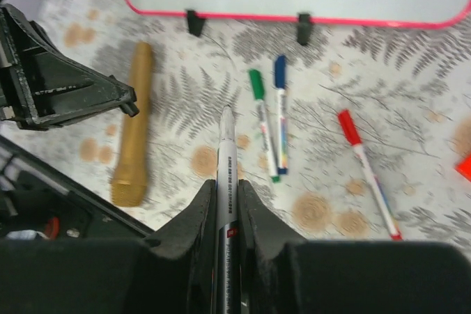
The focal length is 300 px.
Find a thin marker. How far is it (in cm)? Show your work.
Pixel: (281, 61)
Opposite edges: (279, 56), (282, 174)
Apparent span = sqrt((282 - 279)^2 + (174 - 56)^2) = 118 px
Actual span: about 14.0 cm
Depth = focal length * actual span / apparent span = 300 * 14.0 / 118 = 35.6 cm
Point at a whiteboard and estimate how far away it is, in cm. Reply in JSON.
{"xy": [399, 3], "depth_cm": 28.3}
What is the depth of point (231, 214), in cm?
11.9
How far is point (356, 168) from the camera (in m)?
0.315
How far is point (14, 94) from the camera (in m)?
0.249
